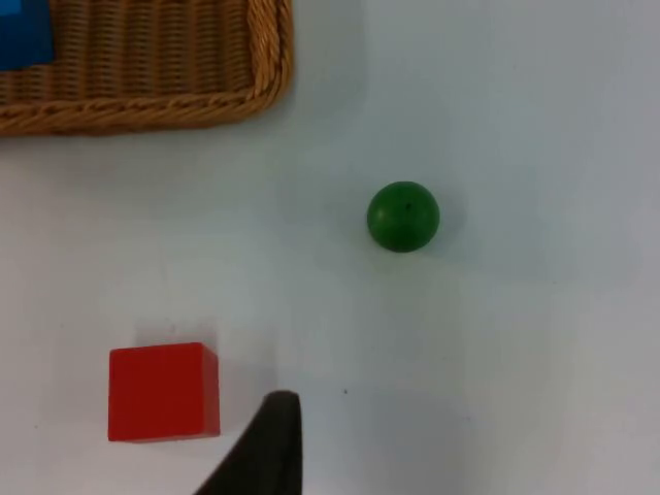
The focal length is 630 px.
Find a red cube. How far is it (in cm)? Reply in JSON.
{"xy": [163, 392], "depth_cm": 32.8}
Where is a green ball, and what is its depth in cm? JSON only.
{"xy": [402, 217], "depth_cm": 37.4}
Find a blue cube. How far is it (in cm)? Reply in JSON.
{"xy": [23, 31], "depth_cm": 39.4}
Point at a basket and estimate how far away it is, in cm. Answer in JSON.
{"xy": [156, 108], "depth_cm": 37.0}
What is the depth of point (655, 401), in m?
0.373
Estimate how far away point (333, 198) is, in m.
0.416
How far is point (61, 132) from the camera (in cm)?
42.1
